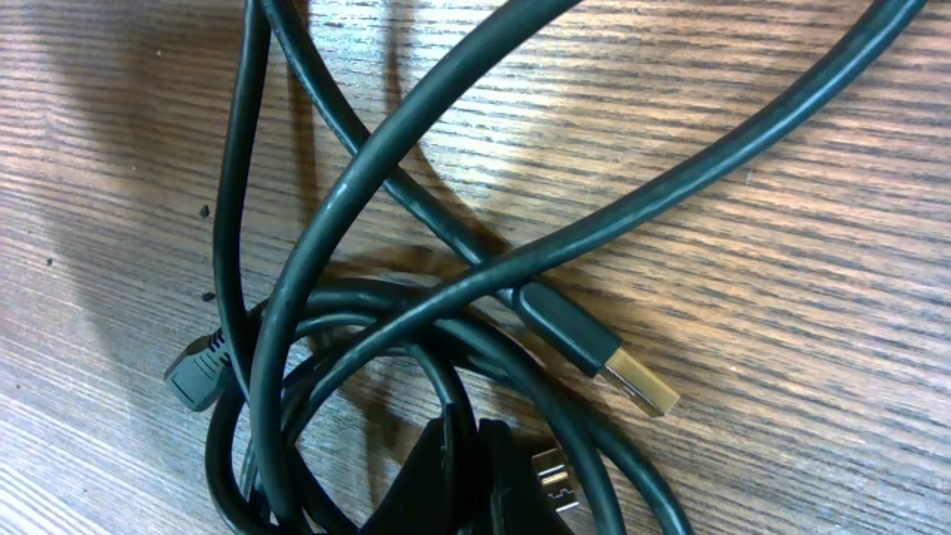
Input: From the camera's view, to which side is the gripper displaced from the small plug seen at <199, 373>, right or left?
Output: Right.
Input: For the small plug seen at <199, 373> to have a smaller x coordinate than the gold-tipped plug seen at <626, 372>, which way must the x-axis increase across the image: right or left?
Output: Right.
